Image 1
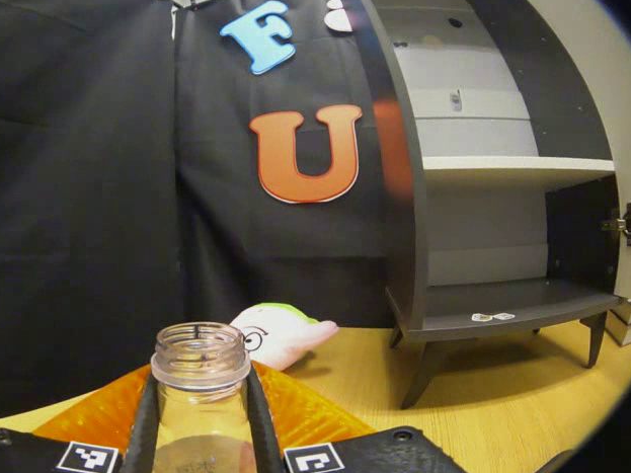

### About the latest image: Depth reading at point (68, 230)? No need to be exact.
about 0.58 m

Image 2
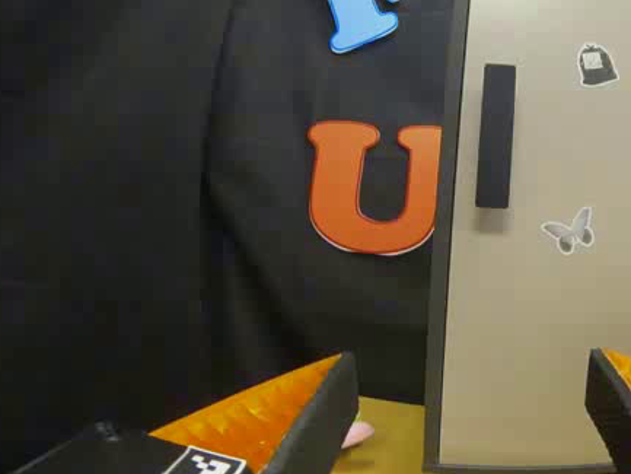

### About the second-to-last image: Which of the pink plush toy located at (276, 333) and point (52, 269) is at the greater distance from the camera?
point (52, 269)

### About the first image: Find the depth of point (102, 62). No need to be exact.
about 0.62 m

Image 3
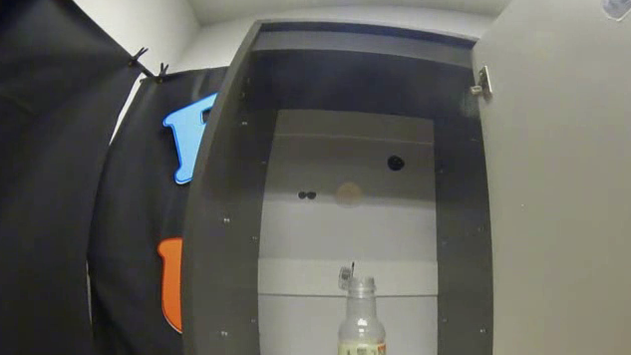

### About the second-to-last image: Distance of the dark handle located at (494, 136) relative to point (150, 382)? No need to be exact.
about 0.91 m

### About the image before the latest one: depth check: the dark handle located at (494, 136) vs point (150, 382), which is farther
point (150, 382)

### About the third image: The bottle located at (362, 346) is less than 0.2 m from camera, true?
no

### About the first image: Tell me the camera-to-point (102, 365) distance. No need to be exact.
about 0.63 m

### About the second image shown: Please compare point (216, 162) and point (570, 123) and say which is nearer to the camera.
point (570, 123)

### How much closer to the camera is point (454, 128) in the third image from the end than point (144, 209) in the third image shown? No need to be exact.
0.28 m

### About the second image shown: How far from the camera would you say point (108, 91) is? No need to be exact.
about 0.82 m

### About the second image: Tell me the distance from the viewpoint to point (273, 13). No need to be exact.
about 0.99 m

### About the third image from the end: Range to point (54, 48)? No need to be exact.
about 0.48 m

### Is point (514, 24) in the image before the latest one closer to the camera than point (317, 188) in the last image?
yes

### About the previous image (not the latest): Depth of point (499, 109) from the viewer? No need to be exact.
about 0.39 m

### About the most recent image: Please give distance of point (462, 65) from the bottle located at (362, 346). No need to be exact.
about 0.47 m

